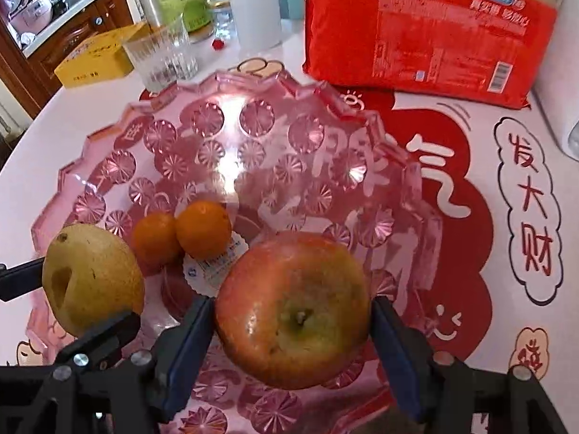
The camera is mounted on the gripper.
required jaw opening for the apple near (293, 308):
0.059 m
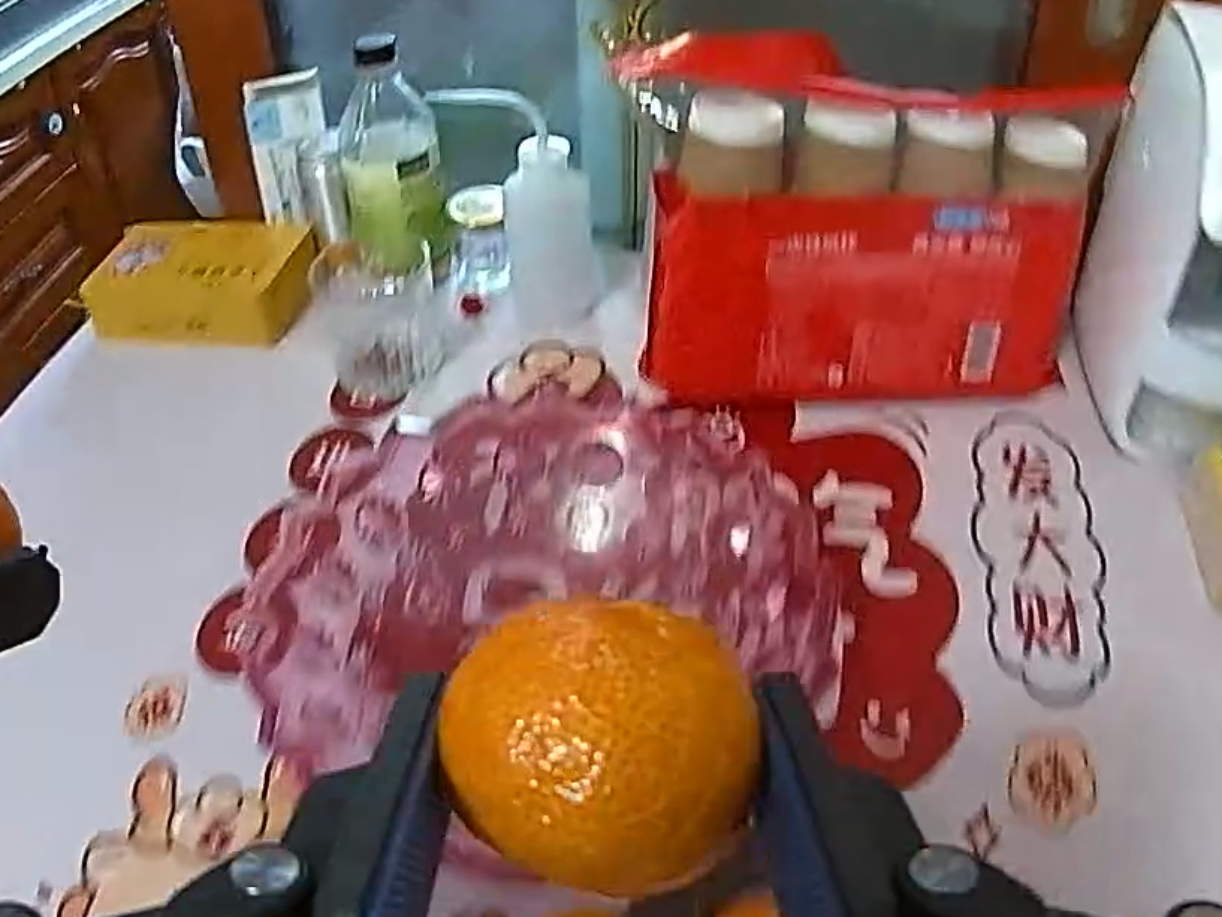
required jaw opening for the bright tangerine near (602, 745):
0.039 m
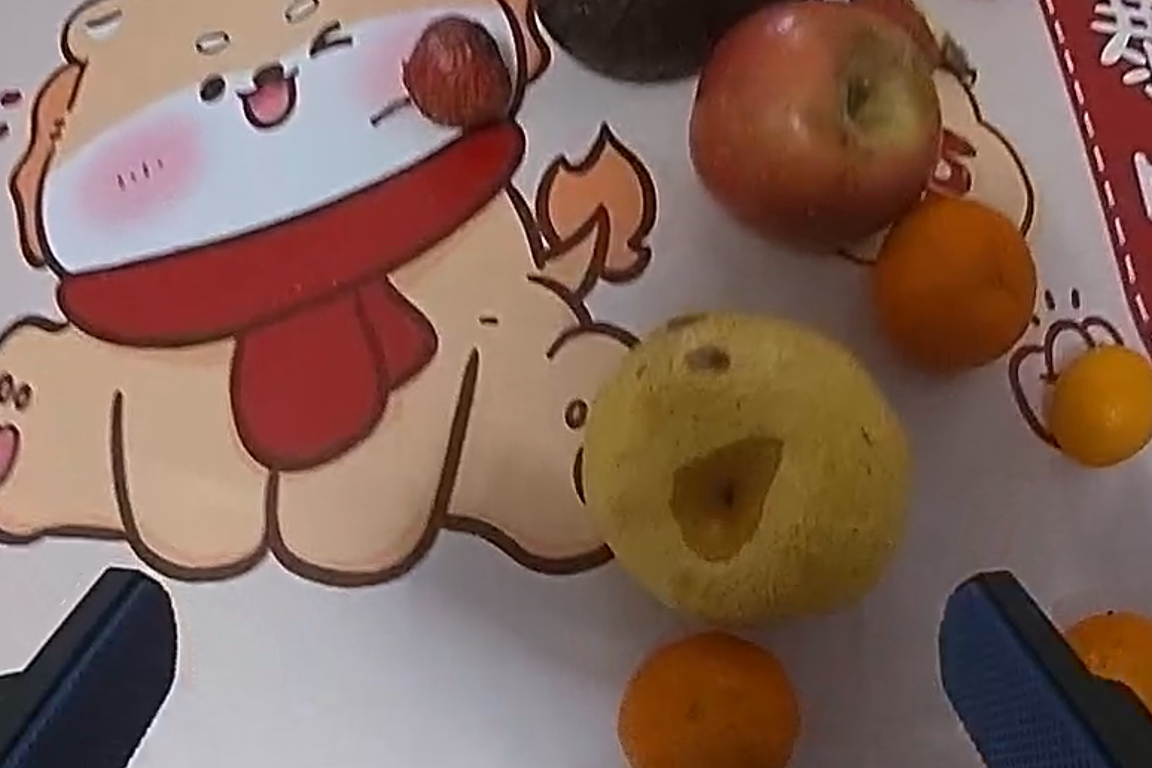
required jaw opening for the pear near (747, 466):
0.068 m
